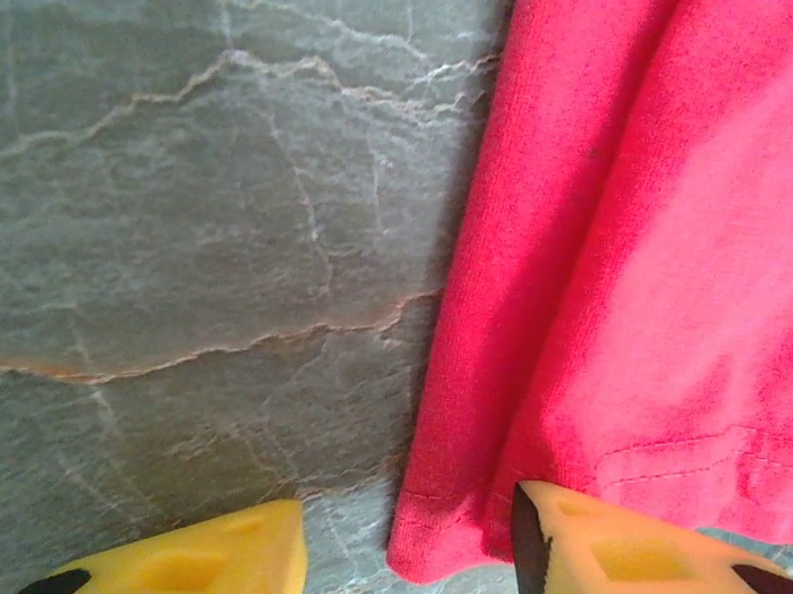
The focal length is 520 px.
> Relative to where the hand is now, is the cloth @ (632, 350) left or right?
Confirmed: right.
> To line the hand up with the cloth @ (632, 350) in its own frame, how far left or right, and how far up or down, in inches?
The gripper should go 1.6 in right and 1.0 in up.
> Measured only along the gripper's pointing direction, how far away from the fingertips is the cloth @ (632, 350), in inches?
It's 0.6 in.
